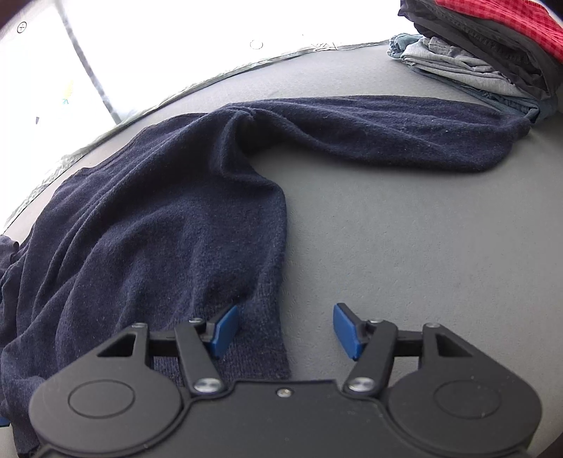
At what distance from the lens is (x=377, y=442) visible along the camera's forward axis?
3.8 centimetres

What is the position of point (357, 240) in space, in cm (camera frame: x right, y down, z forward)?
(5.3, -0.3, 19.6)

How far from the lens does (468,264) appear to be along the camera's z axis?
0.535 feet

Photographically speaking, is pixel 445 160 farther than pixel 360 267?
Yes

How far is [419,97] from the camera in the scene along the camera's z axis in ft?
0.953

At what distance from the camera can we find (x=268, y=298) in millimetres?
155

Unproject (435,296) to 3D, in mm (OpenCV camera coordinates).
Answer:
(102, 35, 158)

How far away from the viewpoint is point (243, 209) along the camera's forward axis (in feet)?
0.724

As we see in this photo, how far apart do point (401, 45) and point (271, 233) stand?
18.47 inches

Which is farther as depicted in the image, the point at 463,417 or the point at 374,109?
the point at 374,109

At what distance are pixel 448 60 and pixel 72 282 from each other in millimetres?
595

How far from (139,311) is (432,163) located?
27.6 centimetres

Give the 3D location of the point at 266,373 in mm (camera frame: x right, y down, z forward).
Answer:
(-11, 69, 130)

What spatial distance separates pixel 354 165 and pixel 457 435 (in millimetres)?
242

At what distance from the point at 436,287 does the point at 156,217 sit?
226 millimetres

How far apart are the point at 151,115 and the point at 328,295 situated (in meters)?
0.550

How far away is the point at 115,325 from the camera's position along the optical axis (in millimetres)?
156

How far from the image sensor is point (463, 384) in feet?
0.158

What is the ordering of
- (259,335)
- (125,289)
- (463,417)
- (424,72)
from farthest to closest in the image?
1. (424,72)
2. (125,289)
3. (259,335)
4. (463,417)

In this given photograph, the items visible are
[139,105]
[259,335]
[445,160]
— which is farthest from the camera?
[139,105]

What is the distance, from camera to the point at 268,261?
0.605 ft

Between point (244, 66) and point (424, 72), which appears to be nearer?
point (424, 72)

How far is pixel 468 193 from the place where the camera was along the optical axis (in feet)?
0.651
